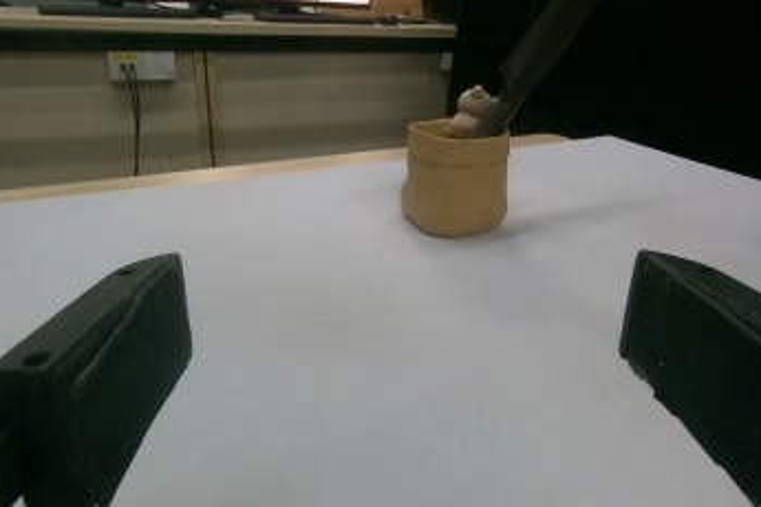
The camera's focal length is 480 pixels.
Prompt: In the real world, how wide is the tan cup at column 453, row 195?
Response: 7.5 centimetres

